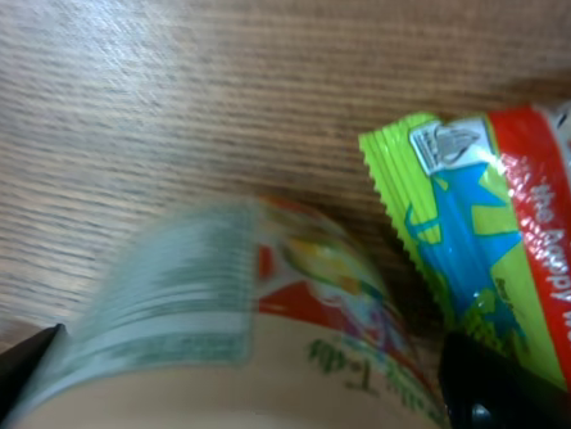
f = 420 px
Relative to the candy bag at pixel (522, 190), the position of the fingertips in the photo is lower.
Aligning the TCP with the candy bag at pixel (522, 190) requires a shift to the right.
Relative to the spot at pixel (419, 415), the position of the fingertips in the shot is higher.
